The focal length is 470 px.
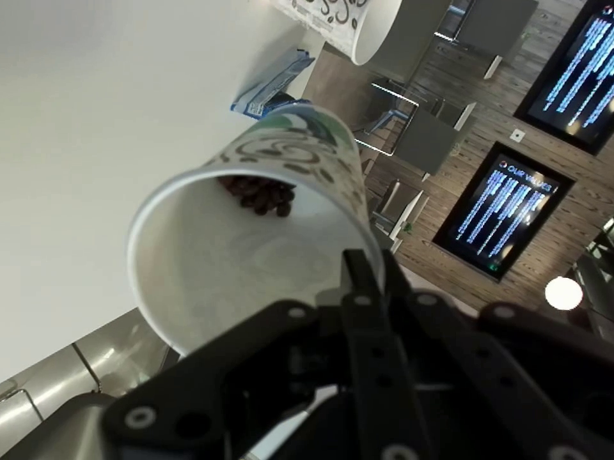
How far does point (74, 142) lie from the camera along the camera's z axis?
33.5 cm

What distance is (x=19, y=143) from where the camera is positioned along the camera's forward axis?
0.294 m

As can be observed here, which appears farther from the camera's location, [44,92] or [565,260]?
[565,260]

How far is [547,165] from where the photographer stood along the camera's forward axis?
4.463m

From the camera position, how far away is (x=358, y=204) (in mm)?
161

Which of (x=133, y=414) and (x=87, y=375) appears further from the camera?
(x=87, y=375)

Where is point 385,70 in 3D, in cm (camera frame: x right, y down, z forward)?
(13.9, -28.5, 84.9)

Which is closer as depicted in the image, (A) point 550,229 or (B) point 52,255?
(B) point 52,255

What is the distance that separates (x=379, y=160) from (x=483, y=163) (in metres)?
0.967

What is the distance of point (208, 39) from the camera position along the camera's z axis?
1.348 ft

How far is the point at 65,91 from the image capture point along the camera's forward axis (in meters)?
0.304

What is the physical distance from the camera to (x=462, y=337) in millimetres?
105

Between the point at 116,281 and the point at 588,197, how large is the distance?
4934mm

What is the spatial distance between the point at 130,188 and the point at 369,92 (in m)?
3.693

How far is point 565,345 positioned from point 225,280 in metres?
0.128

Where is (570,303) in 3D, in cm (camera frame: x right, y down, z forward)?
(211.2, 59.5, 390.4)

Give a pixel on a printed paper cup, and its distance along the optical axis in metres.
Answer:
(301, 150), 0.168 metres

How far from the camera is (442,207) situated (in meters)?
4.882
